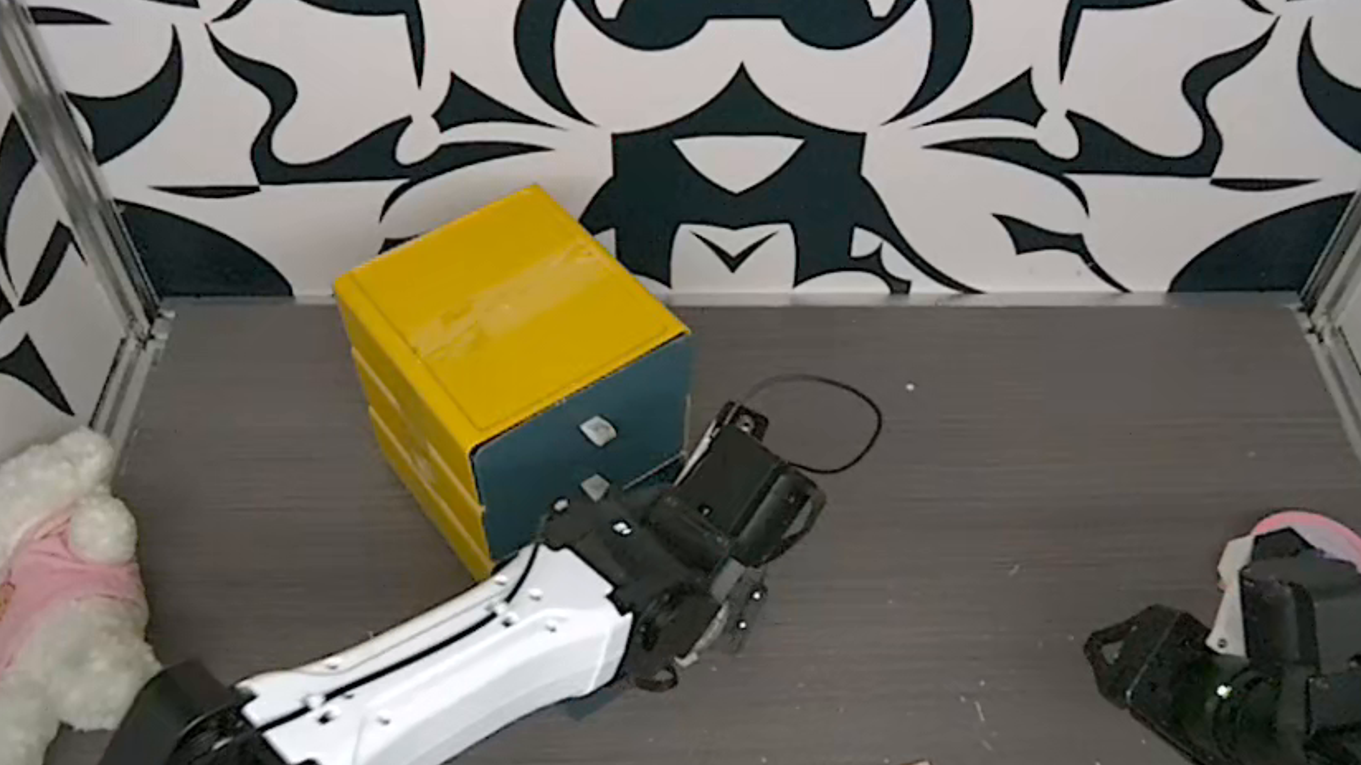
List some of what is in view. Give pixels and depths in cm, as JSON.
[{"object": "yellow drawer cabinet", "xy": [458, 346], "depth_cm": 85.7}, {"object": "white plush dog pink shirt", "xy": [61, 630], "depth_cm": 89.1}]
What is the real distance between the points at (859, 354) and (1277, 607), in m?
0.621
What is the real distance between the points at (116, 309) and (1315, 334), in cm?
118.8
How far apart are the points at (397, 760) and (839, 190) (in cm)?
80.7
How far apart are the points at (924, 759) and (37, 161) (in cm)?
89.8
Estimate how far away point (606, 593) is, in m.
0.590
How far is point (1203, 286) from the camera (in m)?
1.257
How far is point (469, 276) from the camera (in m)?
0.936
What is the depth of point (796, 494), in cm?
68.5
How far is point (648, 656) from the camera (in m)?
0.620
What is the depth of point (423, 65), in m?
1.071
